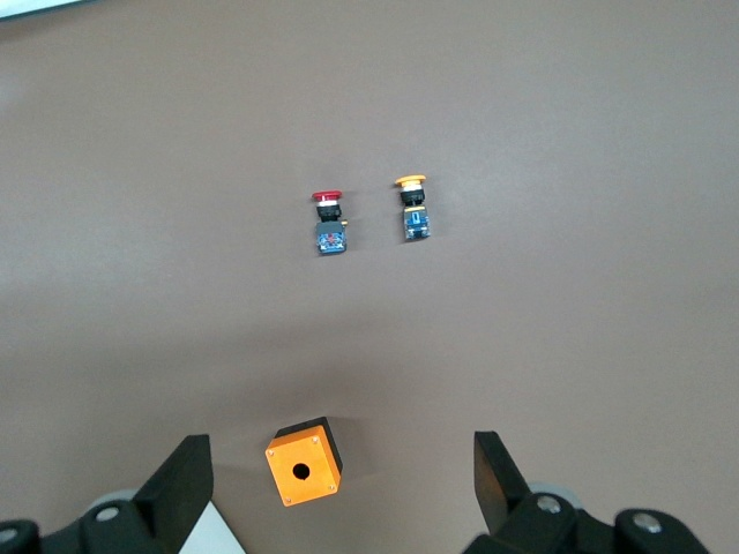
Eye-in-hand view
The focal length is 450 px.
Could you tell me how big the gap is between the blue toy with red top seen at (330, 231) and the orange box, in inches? 8.7
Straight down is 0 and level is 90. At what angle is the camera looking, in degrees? 6
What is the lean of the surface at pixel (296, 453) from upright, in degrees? 89
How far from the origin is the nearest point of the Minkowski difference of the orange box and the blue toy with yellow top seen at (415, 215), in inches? 10.4
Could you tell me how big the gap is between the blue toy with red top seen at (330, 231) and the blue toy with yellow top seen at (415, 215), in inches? 2.8
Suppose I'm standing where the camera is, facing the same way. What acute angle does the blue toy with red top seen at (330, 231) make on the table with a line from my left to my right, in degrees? 85
